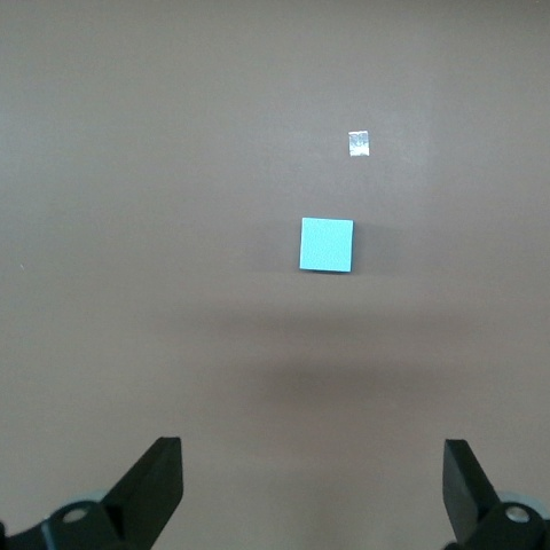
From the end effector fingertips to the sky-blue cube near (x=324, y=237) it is 37 cm.
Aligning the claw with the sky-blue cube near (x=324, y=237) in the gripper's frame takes 1 cm to the left and 8 cm up.
